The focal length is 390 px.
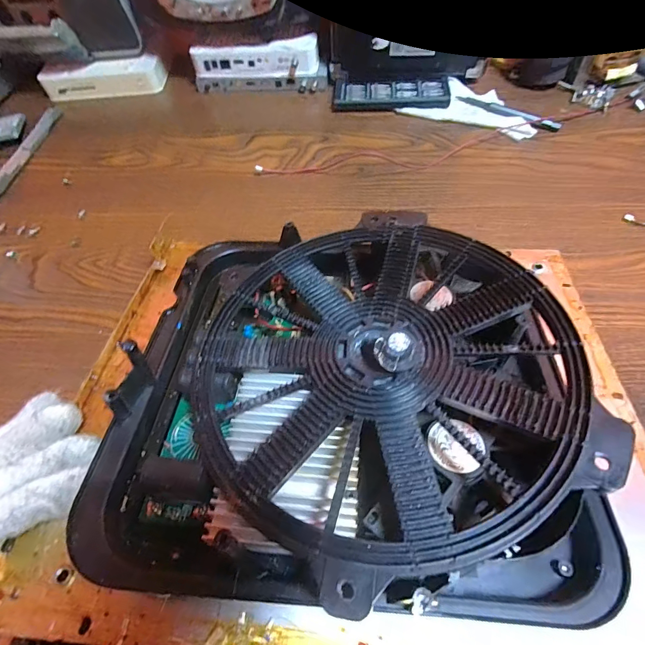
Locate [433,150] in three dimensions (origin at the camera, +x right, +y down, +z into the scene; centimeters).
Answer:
(13.7, -21.3, 47.7)

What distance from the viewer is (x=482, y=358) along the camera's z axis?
234 mm

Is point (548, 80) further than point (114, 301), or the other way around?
point (548, 80)

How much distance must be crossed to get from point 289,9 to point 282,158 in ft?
0.65

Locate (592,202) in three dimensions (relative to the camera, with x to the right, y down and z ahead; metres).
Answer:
(0.294, -0.130, 0.419)

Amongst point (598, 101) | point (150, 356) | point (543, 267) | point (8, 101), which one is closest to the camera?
point (150, 356)

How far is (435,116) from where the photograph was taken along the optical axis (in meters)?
0.51

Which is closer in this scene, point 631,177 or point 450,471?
point 450,471

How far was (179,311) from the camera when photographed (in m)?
0.32

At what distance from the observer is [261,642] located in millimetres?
199

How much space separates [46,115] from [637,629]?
0.80 metres

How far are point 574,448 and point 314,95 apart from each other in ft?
1.81

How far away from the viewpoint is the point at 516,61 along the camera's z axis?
0.54m

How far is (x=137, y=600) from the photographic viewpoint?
0.21 meters

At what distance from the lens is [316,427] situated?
0.22 meters

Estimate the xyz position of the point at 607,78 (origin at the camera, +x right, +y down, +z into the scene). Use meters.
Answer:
(0.367, -0.315, 0.497)

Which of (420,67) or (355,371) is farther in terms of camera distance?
(420,67)

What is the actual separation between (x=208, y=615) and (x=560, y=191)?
1.638ft

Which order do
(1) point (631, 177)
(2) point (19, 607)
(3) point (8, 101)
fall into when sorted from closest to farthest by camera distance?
(2) point (19, 607) → (1) point (631, 177) → (3) point (8, 101)

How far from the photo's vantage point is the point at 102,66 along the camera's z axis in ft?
1.81

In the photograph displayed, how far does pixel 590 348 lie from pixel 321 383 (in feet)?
0.76

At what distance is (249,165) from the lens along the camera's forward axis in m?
0.48

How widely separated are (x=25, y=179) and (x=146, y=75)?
8.64 inches
